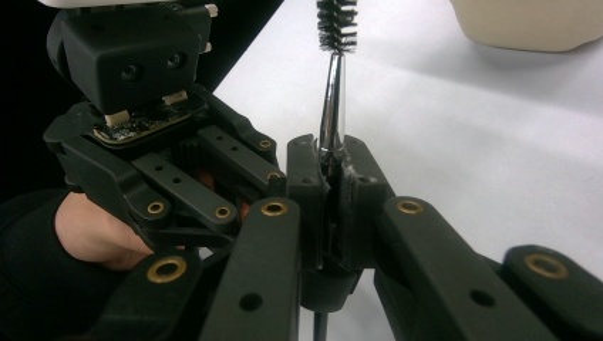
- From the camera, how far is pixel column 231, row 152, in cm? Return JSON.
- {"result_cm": 13.2}
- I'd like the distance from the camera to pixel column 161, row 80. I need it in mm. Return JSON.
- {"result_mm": 133}
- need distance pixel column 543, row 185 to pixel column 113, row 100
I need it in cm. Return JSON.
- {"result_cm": 19.9}
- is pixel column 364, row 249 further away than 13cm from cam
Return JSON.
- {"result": false}
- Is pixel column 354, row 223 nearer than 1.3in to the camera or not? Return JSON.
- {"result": false}
